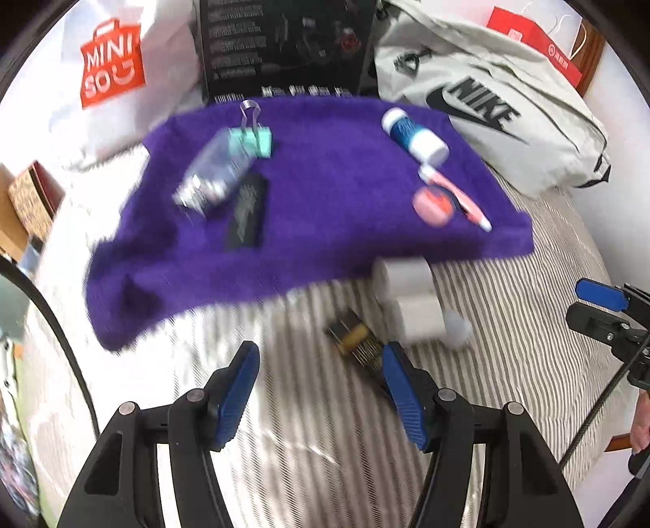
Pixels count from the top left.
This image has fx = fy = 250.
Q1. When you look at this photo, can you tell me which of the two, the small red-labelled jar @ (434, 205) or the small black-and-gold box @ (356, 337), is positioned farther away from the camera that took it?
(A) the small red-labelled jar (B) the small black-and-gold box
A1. A

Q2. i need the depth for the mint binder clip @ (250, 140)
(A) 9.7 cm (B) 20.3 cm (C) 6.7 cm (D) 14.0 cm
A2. B

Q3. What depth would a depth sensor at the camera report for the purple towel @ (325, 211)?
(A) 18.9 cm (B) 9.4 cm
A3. A

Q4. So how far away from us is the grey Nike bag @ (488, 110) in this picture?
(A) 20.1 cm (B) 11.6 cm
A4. A

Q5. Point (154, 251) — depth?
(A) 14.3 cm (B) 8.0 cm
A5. A

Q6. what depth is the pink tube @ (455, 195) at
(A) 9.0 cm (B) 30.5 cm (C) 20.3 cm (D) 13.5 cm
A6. C

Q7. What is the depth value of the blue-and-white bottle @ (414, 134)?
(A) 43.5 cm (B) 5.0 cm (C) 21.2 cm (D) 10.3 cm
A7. C

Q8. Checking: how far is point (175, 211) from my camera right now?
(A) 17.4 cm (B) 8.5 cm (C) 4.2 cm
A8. A

